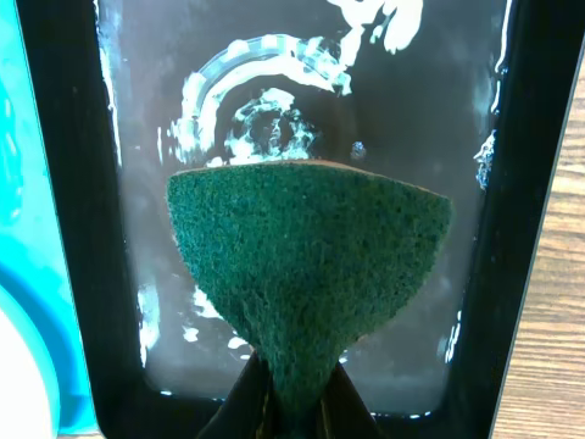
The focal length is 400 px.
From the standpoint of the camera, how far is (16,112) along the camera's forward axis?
0.609ft

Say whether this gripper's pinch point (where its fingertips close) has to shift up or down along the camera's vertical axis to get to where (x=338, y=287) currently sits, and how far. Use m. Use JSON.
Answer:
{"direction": "up", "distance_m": 0.022}

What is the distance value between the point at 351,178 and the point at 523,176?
106 millimetres

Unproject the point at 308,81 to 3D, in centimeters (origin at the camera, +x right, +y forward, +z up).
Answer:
(0.7, 16.9, 5.9)

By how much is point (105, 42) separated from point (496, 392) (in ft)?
0.741

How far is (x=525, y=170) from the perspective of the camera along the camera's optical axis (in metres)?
0.148

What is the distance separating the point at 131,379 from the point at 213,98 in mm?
159

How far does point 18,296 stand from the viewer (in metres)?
0.216

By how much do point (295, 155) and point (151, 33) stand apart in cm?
8.1

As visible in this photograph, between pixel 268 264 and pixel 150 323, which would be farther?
pixel 150 323

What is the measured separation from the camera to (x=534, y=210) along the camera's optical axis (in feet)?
0.466

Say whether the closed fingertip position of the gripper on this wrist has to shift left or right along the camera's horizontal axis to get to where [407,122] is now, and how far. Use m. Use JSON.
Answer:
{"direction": "right", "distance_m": 0.050}

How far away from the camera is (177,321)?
0.707 feet

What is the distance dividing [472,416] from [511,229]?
0.311 feet

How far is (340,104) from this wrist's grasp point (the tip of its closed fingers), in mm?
115

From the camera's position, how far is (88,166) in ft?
0.569

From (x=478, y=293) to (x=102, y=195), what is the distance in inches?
7.18

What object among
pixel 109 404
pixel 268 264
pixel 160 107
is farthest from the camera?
pixel 109 404

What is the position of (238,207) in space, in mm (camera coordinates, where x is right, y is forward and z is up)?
(-11, 78, 2)

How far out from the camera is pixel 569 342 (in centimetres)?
20.0

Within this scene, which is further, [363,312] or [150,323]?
[150,323]

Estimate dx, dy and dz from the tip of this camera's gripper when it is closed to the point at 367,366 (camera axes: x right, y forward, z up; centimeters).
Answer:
(4.0, 11.7, -4.4)

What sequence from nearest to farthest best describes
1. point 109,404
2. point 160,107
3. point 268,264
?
point 268,264 → point 160,107 → point 109,404

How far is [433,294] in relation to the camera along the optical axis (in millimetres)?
195

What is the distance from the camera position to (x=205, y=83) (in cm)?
17.3

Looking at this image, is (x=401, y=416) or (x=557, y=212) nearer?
(x=557, y=212)

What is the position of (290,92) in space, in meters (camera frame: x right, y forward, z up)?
(-0.001, 0.171, 0.055)
